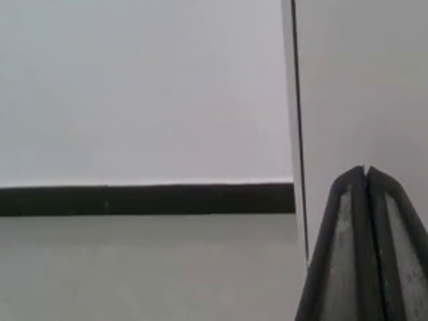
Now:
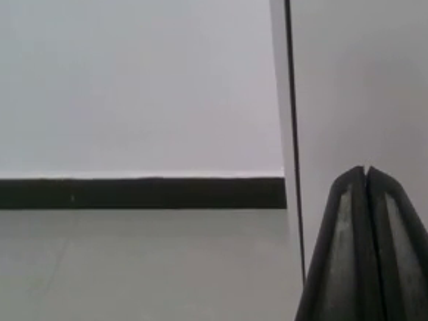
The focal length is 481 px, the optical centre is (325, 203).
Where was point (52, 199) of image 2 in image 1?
[88, 204]
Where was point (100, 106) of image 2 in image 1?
[137, 120]
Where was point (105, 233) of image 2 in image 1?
[133, 233]
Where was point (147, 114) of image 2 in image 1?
[175, 126]
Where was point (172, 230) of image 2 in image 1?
[192, 230]
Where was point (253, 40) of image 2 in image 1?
[264, 62]
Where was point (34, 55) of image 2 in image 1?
[87, 77]
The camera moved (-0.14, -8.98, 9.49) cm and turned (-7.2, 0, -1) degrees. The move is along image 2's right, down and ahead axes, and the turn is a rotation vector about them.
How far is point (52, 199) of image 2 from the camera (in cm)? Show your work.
In image 1: (88, 204)
Lens distortion: small
Corrected for the turn = (88, 204) rotated by (7.2, 0, 1) degrees = (87, 139)
Shift in y = 139 - 199 = -60 px
Pixels from centre = 139 - 203 = -64 px
Depth = (focal length · move down - pixels from centre · move ahead) / shift = (481 · (-8.98) - (-64) · 9.49) / (-60) = (-4319.38 - (-607.36)) / (-60) = -3712.02 / (-60) = 61.9 cm
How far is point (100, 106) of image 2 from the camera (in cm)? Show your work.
In image 1: (137, 120)
Lens distortion: small
Corrected for the turn = (137, 120) rotated by (7.2, 0, 1) degrees = (133, 53)
Shift in y = 53 - 106 = -53 px
Pixels from centre = 53 - 203 = -150 px
Depth = (focal length · move down - pixels from centre · move ahead) / shift = (481 · (-8.98) - (-150) · 9.49) / (-53) = (-4319.38 - (-1423.5)) / (-53) = -2895.88 / (-53) = 54.6 cm
